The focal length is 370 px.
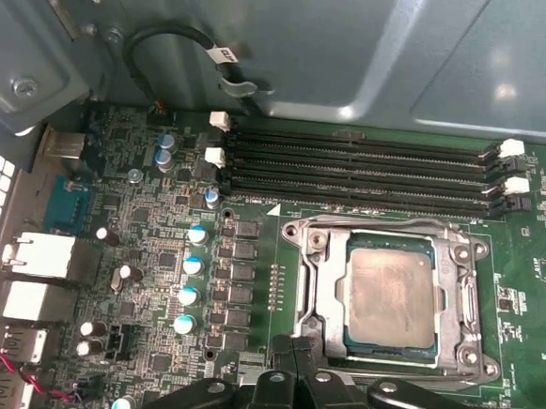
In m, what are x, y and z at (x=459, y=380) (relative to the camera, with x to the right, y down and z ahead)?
(0.082, 0.078, 0.163)

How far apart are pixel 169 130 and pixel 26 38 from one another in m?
0.09

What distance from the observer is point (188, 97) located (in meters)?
0.19

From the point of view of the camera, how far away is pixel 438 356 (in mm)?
163

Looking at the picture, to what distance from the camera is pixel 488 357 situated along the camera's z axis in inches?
6.62

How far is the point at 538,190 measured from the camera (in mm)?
197

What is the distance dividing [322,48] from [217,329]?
0.13 meters

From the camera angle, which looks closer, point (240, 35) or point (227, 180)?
point (240, 35)

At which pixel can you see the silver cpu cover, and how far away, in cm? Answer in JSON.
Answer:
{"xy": [323, 281], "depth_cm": 17.2}

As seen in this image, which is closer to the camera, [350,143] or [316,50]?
[316,50]

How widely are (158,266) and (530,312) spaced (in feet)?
0.59

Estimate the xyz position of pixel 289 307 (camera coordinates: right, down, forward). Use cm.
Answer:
(0.8, 4.8, 17.3)

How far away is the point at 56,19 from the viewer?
4.91 inches

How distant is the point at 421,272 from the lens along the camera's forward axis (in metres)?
0.17

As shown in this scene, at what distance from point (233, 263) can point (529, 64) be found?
0.15 m

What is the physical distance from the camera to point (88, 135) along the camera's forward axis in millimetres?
188

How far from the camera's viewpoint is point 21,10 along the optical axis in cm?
11.3
